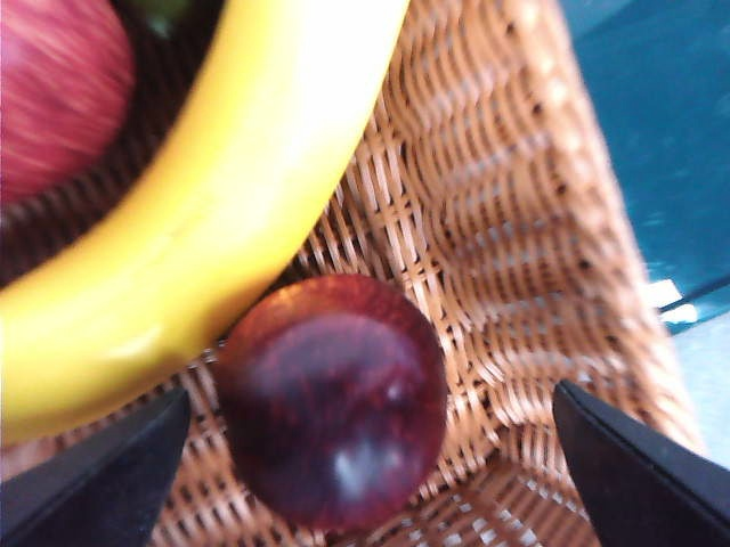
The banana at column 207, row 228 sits 12.0 cm from the camera.
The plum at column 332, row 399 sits 11.1 cm from the camera.
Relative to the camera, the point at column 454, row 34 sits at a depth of 14.3 cm.
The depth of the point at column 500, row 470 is 17.3 cm.
